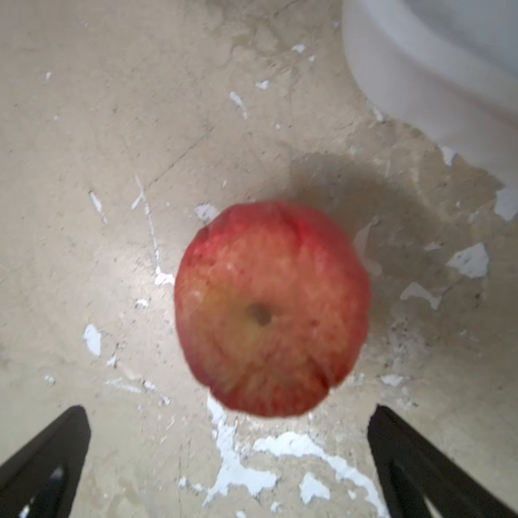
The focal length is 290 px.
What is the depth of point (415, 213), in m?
0.125
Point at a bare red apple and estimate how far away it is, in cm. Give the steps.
Location: (273, 281)
Opposite edges: (175, 309), (368, 309)
Size in pixels = 368 - 175 = 193 px
True size ≈ 5.6 cm
Depth = focal length * true size / size in pixels = 290 * 5.6 / 193 = 8.4 cm
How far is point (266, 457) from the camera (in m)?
0.155
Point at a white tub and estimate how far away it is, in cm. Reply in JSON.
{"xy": [460, 89], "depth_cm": 6.2}
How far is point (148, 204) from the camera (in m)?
0.151
